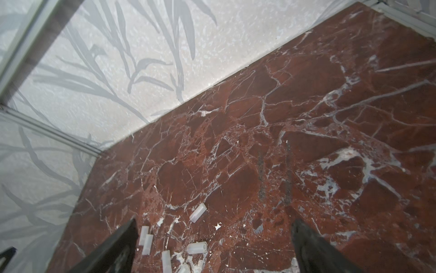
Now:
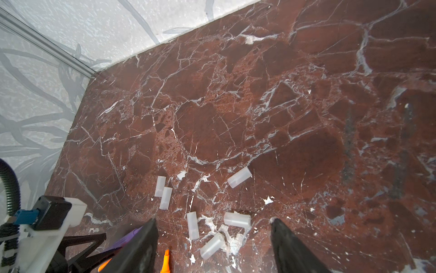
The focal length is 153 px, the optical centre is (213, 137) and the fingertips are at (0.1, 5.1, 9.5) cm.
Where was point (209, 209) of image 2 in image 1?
[179, 245]
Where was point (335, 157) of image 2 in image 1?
[254, 183]
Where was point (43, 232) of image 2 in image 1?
out of view
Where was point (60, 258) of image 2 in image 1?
out of view
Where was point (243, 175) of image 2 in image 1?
[200, 210]
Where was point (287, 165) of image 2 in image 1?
[228, 196]
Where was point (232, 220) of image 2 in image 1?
[192, 248]
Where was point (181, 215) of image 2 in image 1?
[159, 256]
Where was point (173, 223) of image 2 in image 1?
[153, 266]
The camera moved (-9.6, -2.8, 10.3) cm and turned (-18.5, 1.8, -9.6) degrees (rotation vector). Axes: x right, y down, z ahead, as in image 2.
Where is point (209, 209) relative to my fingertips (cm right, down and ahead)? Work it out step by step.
In image 1: (179, 245)
Lens distortion: small
Without the rotation = (179, 245) rotated by (18.5, -1.8, 9.6) degrees = (168, 177)
Shift in x = 168 - 209 = -41 px
Pixels from centre = 168 - 213 = -45 px
Depth = (focal length · move right - pixels from centre · move ahead) / shift = (153 · (-9.6) - (-45) · 10.3) / (-41) = (-1468.8 - (-463.5)) / (-41) = -1005.3 / (-41) = 24.5 cm
Right of the camera ≈ -0.5 cm
Down from the camera ≈ 10.8 cm
From the fingertips = (right, down, depth) - fingertips = (-0.5, 10.8, 24.5) - (0.1, 5.1, 9.5) = (-0.6, 5.7, 15.0) cm
Would the fingertips close on that exact spot? no
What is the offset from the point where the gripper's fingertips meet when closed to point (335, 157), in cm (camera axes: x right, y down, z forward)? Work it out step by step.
In image 1: (254, 183)
Lens distortion: small
Without the rotation = (254, 183) rotated by (18.5, -1.8, 9.6) degrees = (243, 138)
Shift in x = 243 - 335 = -92 px
Pixels from centre = 243 - 213 = 30 px
Depth = (focal length · move right - pixels from centre · move ahead) / shift = (153 · (-9.6) - 30 · 10.3) / (-92) = (-1468.8 - 309) / (-92) = -1777.8 / (-92) = 19.3 cm
Right of the camera ≈ 15.5 cm
Down from the camera ≈ 2.4 cm
From the fingertips = (right, down, depth) - fingertips = (15.5, 2.4, 19.3) - (0.1, 5.1, 9.5) = (15.4, -2.7, 9.8) cm
Would the fingertips close on that exact spot? no
